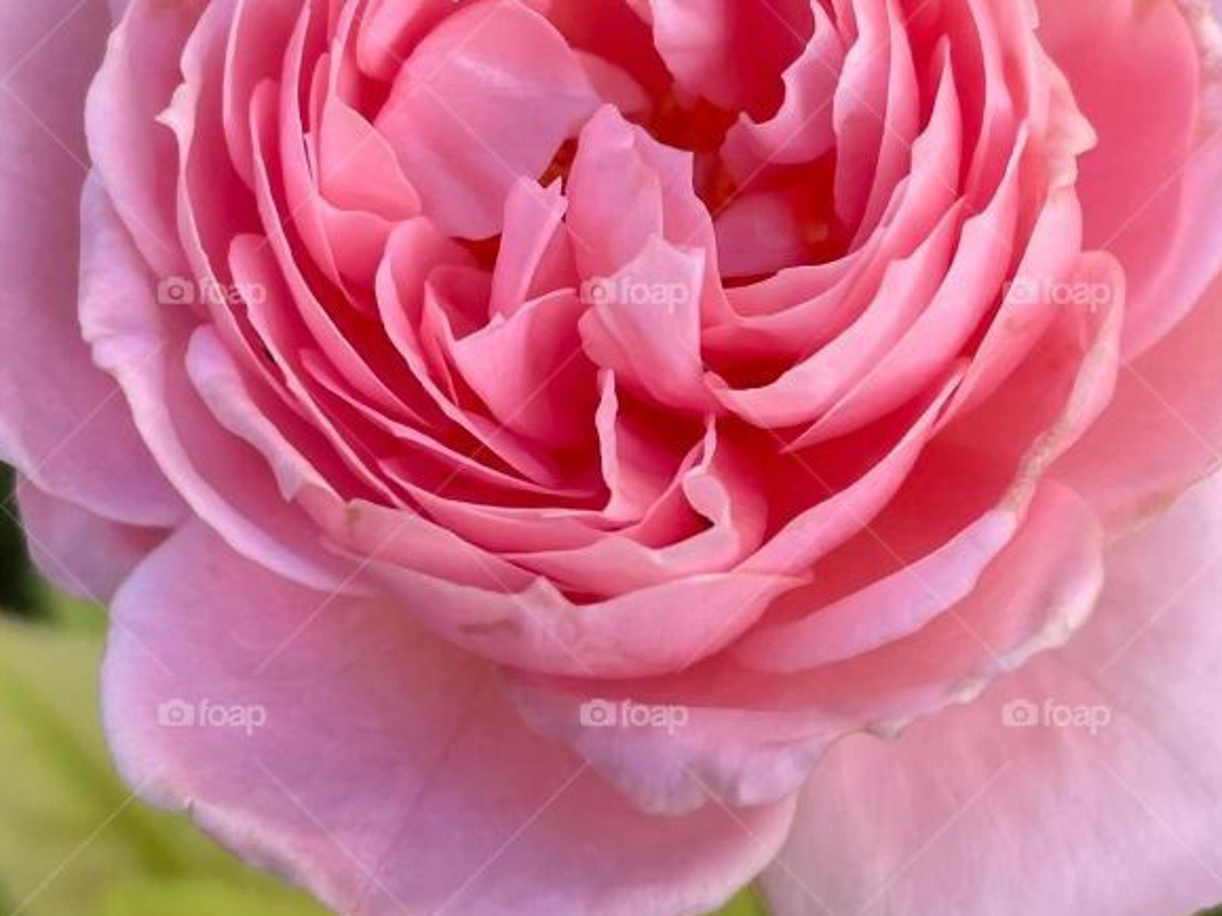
Quick one: depth of the pink rose @ (663,275)?
=> 162 millimeters, roughly.
Give the 3D distance separating the outer rose petal @ (393,771) and the pink rose @ (663,275).
=> About 32 millimeters, straight-line.
So how far away from us is the green leaf @ (45,777) in this picture?
=> Estimated at 251 millimeters.
